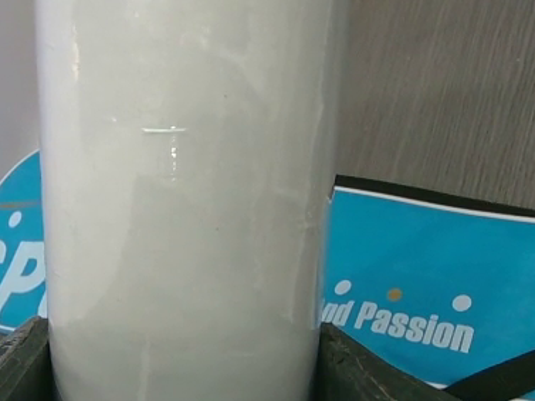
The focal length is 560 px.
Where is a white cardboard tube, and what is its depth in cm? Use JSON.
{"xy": [190, 34], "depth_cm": 8.9}
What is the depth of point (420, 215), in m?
0.359
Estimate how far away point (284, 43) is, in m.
0.093
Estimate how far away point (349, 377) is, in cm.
10.7
